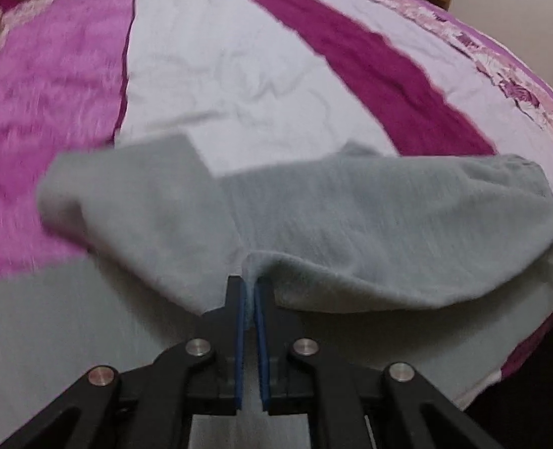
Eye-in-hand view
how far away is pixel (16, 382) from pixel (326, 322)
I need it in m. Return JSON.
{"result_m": 0.207}

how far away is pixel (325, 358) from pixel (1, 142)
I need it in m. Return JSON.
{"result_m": 0.418}

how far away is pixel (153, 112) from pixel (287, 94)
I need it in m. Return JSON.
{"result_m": 0.158}

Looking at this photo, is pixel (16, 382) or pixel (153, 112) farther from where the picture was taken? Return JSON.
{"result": "pixel (153, 112)"}

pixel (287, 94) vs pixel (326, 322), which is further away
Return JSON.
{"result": "pixel (287, 94)"}

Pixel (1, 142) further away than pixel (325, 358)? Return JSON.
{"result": true}

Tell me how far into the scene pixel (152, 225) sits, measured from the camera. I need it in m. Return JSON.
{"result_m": 0.167}

